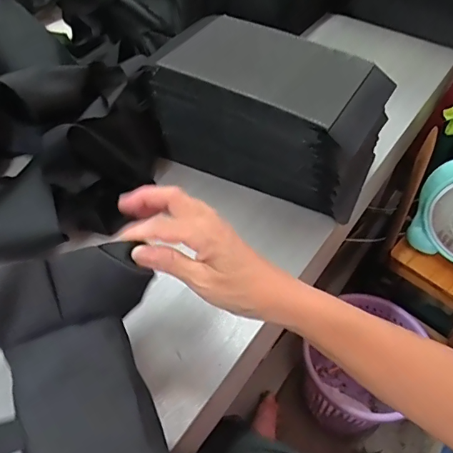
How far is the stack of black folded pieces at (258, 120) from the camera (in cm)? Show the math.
Edges: (150, 62), (375, 144)
Physical size ≈ 30.5 cm
Apparent size = sqrt((375 - 150)^2 + (144 - 62)^2) = 239 px
Focal length ≈ 450 px
Distance = focal length * physical size / apparent size = 450 * 30.5 / 239 = 57.4 cm
